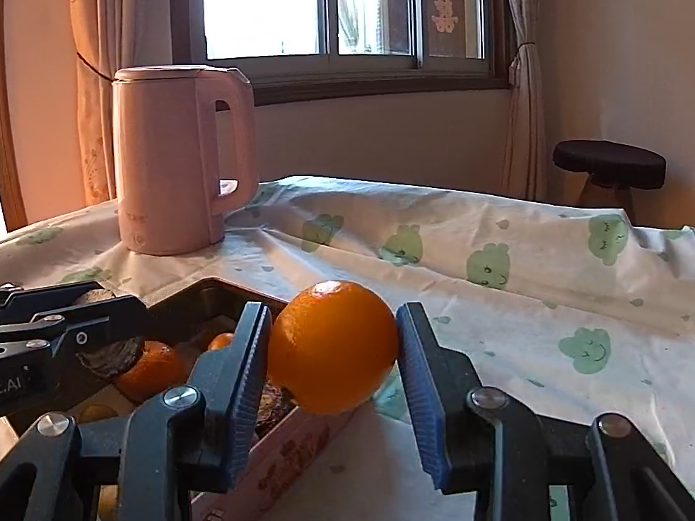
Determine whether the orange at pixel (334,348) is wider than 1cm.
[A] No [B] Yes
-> B
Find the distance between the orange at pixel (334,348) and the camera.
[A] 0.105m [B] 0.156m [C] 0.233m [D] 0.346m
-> A
